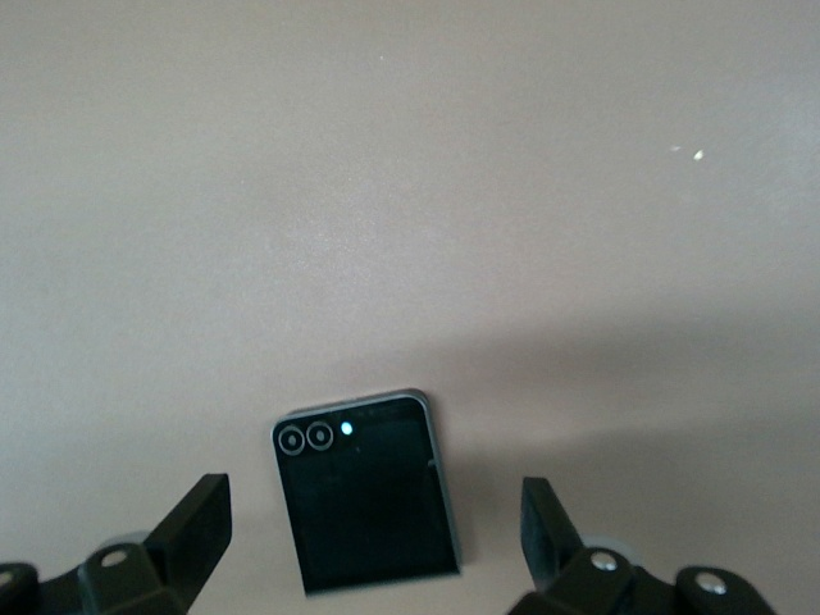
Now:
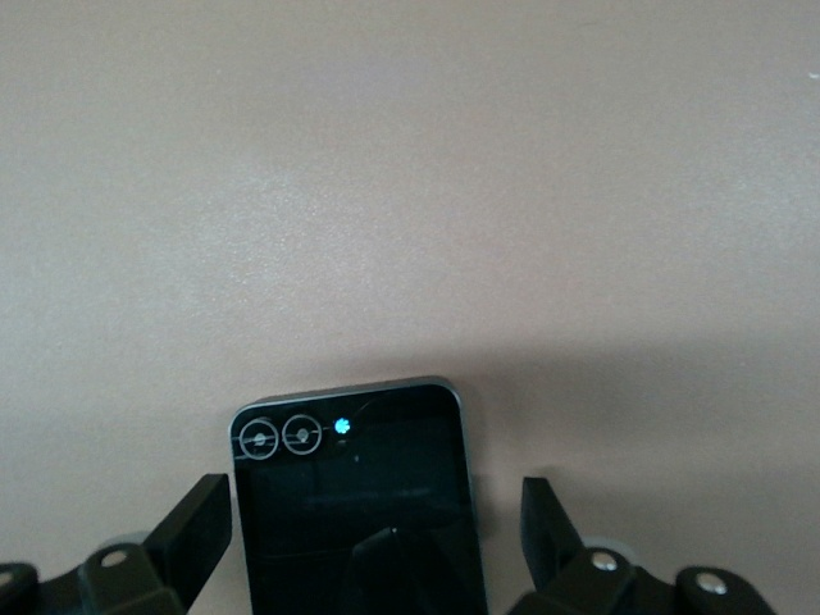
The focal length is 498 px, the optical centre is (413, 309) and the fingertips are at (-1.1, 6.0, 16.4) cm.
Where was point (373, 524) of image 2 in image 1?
[374, 495]
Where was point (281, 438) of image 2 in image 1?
[306, 439]
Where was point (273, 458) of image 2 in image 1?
[302, 453]
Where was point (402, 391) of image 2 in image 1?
[384, 403]
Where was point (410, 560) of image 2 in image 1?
[402, 518]
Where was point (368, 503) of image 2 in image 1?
[369, 479]
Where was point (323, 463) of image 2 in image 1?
[336, 454]
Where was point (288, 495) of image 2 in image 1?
[315, 479]
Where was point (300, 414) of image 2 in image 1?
[317, 421]
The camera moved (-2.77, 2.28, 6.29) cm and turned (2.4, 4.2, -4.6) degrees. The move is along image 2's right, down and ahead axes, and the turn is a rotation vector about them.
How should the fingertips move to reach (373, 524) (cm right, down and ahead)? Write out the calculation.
Same point in image 1: (374, 495)
Lens distortion: small
Corrected for the turn = (374, 495) rotated by (-2.4, -4.2, 4.6) degrees = (320, 516)
Disparity in x = 320 − 373 = -53 px
Pixels from centre = 320 − 413 = -93 px
Depth = (focal length × move right − pixels from centre × move ahead) ÷ disparity = (498 × (-2.77) − (-93) × 6.29) ÷ (-53) = (-1379.46 − (-584.97)) ÷ (-53) = -794.49 ÷ (-53) = 15.0 cm
Right of the camera = (x − centre x) × depth ÷ focal length = (373 − 413) × 15.0 ÷ 498 = -1.2 cm
Down from the camera = (y − centre y) × depth ÷ focal length = (524 − 309) × 15.0 ÷ 498 = 6.5 cm
Offset = (right, down, depth) − fingertips = (-1.2, 6.5, 15.0) − (-1.1, 6.0, 16.4) = (-0.1, 0.5, -1.4) cm
Would closing now pinch that exact spot? yes
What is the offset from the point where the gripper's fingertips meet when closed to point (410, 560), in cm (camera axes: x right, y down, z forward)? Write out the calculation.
Same point in image 1: (402, 518)
Lens distortion: small
Corrected for the turn = (402, 518) rotated by (-2.4, -4.2, 4.6) degrees = (347, 541)
Disparity in x = 347 − 410 = -63 px
Pixels from centre = 347 − 413 = -66 px
Depth = (focal length × move right − pixels from centre × move ahead) ÷ disparity = (498 × (-2.77) − (-66) × 6.29) ÷ (-63) = (-1379.46 − (-415.14)) ÷ (-63) = -964.32 ÷ (-63) = 15.3 cm
Right of the camera = (x − centre x) × depth ÷ focal length = (410 − 413) × 15.3 ÷ 498 = -0.1 cm
Down from the camera = (y − centre y) × depth ÷ focal length = (560 − 309) × 15.3 ÷ 498 = 7.7 cm
Offset = (right, down, depth) − fingertips = (-0.1, 7.7, 15.3) − (-1.1, 6.0, 16.4) = (1.0, 1.7, -1.1) cm
Would closing now pinch that exact spot? maybe
